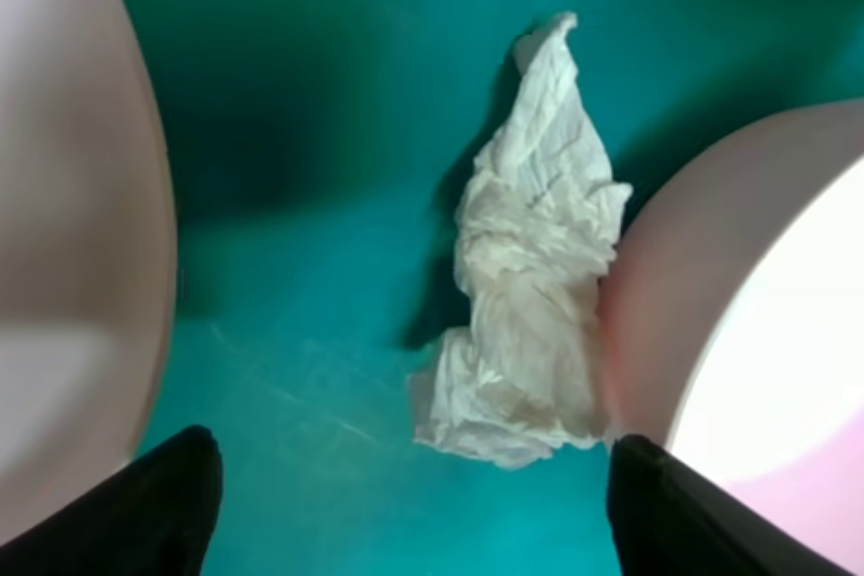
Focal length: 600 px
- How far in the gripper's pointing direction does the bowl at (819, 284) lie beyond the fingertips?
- 5.2 cm in the pointing direction.
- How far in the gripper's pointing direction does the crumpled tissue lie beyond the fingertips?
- 2.6 cm in the pointing direction.
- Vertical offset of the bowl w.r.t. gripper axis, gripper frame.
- Move 0.3 cm up.
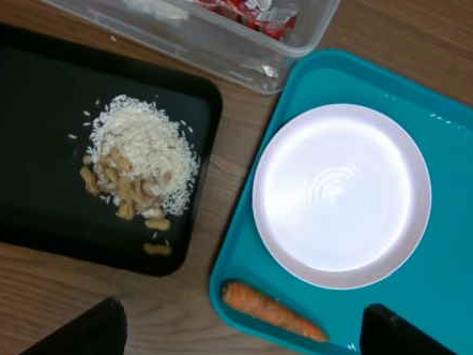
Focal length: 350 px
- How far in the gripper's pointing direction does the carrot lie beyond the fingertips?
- 18.6 cm in the pointing direction.
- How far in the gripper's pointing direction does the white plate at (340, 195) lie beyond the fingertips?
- 26.0 cm in the pointing direction.
